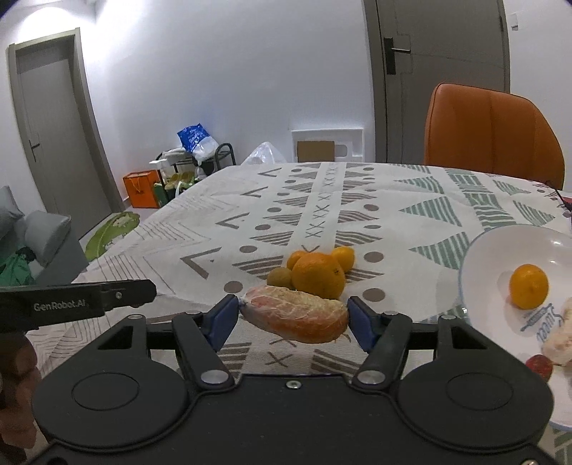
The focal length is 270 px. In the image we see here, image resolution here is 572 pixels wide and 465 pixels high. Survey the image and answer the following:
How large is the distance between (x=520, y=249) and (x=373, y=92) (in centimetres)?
148.6

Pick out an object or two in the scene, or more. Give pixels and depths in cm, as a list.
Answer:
- patterned tablecloth (357, 200): 33.8 cm
- dull yellow-green fruit (281, 277): 21.6 cm
- bowl (482, 250): 18.4 cm
- orange chair (489, 132): 54.6 cm
- peeled segment (294, 313): 11.9 cm

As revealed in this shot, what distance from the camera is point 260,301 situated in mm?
126

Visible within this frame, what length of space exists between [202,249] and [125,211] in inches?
102.69

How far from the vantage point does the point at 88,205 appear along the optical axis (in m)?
2.047

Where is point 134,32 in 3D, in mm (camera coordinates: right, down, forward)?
(-1328, -1702, 1430)

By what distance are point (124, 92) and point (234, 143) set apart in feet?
4.143

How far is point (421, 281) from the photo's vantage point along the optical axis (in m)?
0.209

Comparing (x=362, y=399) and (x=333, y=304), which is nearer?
(x=362, y=399)

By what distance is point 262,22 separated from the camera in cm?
127.4

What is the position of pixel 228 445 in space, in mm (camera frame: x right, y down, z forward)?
(-12, 38, 36)

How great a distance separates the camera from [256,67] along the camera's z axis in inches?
57.87

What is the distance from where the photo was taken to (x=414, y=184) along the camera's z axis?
0.356 m

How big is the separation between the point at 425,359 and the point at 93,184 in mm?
2913

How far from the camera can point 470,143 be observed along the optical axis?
0.552 m

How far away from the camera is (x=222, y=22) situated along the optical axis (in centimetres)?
131.3

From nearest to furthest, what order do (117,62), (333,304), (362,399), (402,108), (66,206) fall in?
(362,399) < (333,304) < (402,108) < (117,62) < (66,206)

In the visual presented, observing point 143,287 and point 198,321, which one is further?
point 143,287
